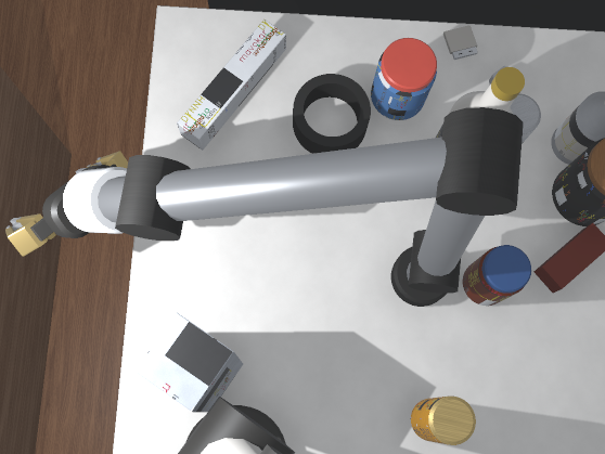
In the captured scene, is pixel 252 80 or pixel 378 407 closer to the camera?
pixel 378 407

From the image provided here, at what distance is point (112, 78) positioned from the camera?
1.90 metres

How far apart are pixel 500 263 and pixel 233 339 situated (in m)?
0.35

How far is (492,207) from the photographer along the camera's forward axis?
57.4cm

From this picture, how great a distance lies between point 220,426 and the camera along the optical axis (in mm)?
775

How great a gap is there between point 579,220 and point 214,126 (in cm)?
50.2

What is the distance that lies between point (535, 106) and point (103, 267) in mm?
1136

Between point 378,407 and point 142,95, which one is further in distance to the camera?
point 142,95

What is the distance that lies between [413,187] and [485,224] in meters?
0.50

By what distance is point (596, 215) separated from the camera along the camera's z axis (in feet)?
3.29

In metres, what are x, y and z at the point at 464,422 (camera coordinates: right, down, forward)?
(0.179, 0.216, 0.870)

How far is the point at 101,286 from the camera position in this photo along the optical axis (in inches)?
70.13

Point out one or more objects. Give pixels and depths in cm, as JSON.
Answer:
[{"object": "jar", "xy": [403, 78], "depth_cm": 99.0}, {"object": "box", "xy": [232, 85], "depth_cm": 104.9}, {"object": "block", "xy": [573, 258], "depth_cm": 101.7}]

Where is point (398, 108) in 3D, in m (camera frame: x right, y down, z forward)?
(0.128, -0.158, 1.047)

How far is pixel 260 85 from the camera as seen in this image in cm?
110.0

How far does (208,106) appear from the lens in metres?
1.04

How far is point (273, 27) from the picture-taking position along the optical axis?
107.0cm
